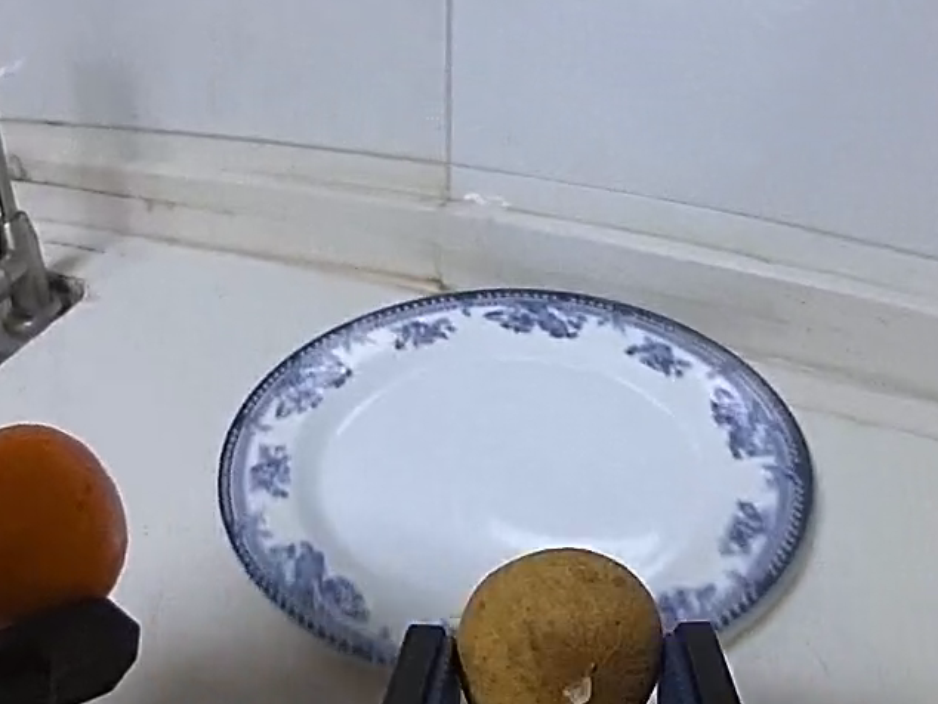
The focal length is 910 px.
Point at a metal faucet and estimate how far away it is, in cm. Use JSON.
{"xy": [14, 286], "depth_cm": 41.6}
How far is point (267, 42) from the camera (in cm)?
41.0
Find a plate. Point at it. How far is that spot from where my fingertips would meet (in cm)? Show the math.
Where the fingertips would meet: pixel (566, 654), depth ≈ 12.9 cm
Plate: pixel (441, 438), depth ≈ 34.9 cm
Ahead = object depth - fingertip depth = 34.9 - 12.9 = 22.0 cm
Right of the fingertips ≈ -4.6 cm
Down from the fingertips ≈ -2.3 cm
Straight-line distance = sqrt(ahead^2 + right^2 + down^2) = sqrt(22.0^2 + (-4.6)^2 + (-2.3)^2) = 22.6 cm
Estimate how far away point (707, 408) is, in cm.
36.3
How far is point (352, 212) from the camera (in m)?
0.437
